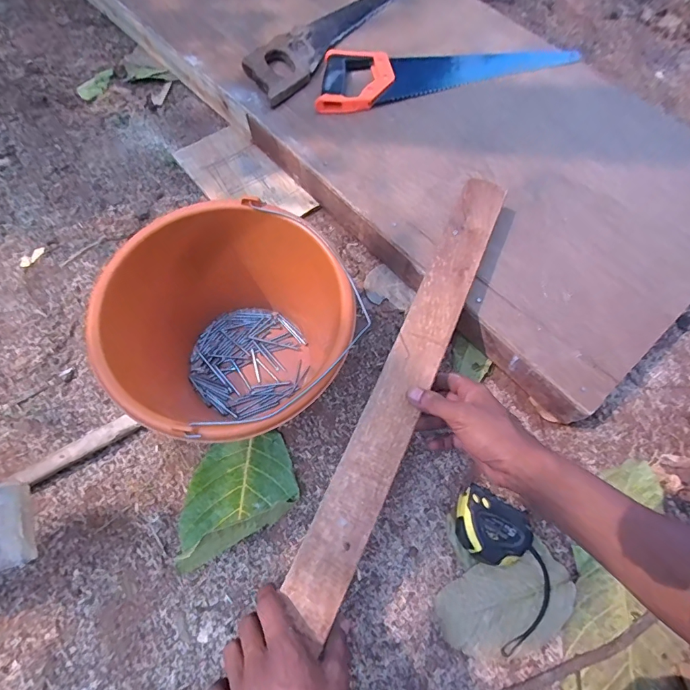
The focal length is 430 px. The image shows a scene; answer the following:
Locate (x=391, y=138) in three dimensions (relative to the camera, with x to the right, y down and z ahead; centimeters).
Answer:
(6.9, -30.6, 64.5)

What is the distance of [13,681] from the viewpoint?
435mm

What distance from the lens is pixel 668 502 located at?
533 millimetres

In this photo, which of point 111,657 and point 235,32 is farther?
point 235,32

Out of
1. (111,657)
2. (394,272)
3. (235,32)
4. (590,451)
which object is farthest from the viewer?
(235,32)

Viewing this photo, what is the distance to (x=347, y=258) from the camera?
65.1 cm

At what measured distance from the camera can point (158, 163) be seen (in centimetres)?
71.9

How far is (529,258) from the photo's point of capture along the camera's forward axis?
0.561m

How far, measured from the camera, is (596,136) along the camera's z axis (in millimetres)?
647

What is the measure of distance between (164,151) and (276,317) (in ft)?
1.245

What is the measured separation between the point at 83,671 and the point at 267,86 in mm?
773

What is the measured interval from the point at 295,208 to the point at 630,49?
796 mm

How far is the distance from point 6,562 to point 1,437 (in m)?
0.287

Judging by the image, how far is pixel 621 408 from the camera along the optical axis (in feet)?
1.877

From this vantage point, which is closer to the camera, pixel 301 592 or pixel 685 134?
pixel 301 592

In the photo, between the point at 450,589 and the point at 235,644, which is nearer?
the point at 235,644

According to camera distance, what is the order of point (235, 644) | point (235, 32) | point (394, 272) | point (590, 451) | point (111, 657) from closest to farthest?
1. point (235, 644)
2. point (111, 657)
3. point (590, 451)
4. point (394, 272)
5. point (235, 32)

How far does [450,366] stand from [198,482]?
34.9cm

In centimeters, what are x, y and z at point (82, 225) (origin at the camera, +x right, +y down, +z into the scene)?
(-40.2, -18.3, 66.5)

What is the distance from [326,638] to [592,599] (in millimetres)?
299

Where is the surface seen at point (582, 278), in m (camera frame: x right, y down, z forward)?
(0.301, -0.084, 0.553)

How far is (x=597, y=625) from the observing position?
0.462 m

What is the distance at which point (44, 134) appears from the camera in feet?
2.440
